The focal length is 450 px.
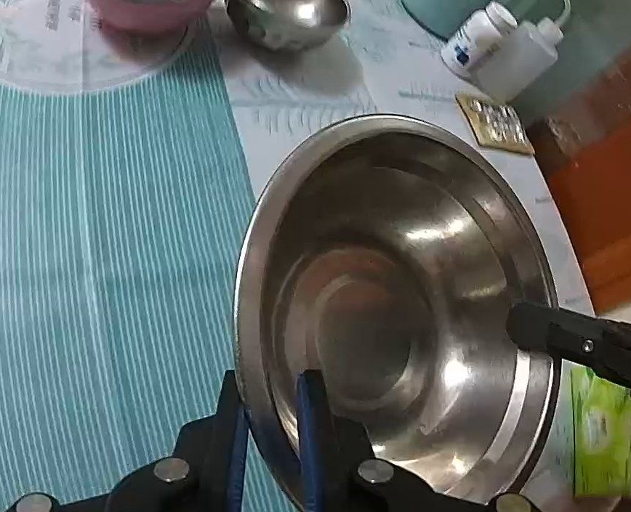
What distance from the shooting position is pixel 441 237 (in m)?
0.19

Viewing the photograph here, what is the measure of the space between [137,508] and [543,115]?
0.64 meters

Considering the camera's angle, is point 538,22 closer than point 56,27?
No

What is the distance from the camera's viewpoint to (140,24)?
0.27m

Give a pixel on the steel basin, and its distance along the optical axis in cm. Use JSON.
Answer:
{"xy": [397, 303], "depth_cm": 18.6}

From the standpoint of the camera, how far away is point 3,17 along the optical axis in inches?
10.19

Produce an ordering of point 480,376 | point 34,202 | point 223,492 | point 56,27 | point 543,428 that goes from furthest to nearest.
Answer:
point 56,27 > point 34,202 > point 480,376 > point 543,428 > point 223,492

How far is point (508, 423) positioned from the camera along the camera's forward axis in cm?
16.5

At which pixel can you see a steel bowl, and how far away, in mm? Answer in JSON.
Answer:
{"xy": [287, 1], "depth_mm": 351}

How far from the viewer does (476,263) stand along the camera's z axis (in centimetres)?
19.1

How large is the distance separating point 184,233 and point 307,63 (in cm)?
20.6

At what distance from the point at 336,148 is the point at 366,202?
0.04 metres

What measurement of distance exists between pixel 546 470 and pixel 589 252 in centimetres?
25.6

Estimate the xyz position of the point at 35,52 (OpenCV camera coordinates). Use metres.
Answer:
(-0.203, -0.156, 0.262)

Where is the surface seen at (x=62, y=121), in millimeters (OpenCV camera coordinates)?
(-164, -91, 253)

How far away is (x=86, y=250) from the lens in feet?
0.76

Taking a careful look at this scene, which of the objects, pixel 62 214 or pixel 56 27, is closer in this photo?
pixel 62 214

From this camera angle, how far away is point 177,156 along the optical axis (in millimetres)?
281

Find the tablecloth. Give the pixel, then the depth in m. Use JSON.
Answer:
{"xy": [81, 215], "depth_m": 0.238}

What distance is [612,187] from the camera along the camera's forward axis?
17.00 inches
